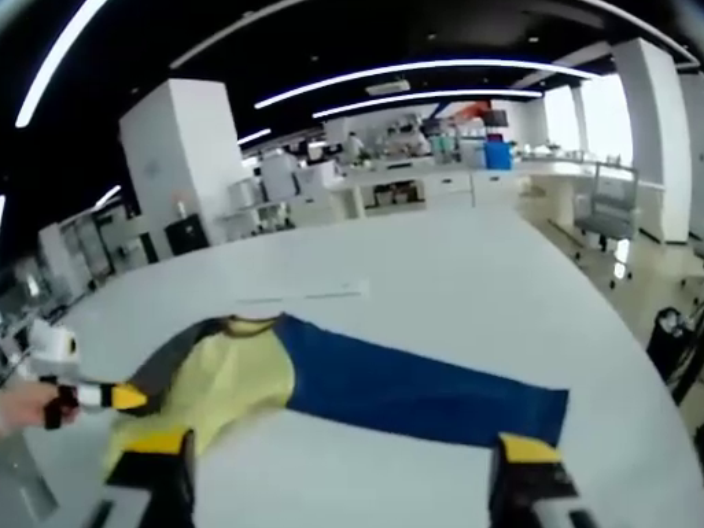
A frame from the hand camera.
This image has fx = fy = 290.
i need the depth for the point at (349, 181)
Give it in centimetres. 278.2 cm
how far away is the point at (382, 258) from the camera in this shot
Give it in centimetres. 69.4 cm
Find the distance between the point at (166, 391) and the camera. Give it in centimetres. 32.0 cm
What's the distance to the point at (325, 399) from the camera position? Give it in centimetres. 30.8 cm
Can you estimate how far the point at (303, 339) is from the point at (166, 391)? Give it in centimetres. 22.9 cm
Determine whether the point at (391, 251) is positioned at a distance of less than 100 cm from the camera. Yes
